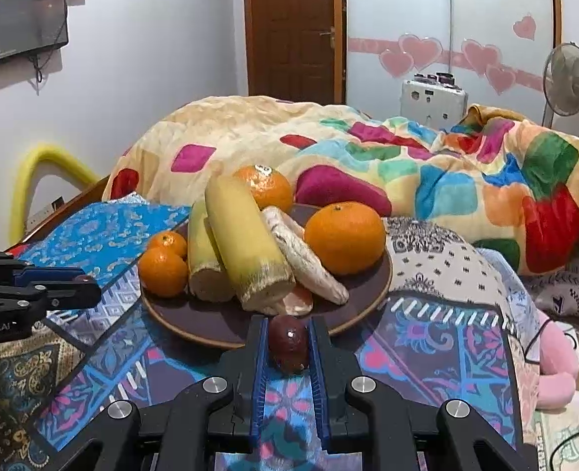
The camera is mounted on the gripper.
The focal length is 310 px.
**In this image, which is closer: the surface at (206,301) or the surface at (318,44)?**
Going with the surface at (206,301).

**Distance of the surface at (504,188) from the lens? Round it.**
Its depth is about 0.5 meters.

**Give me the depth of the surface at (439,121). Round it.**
1.4 meters.

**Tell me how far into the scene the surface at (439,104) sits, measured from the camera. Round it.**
I'd say 1.4 meters.

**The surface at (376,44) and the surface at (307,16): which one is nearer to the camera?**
The surface at (376,44) is closest.

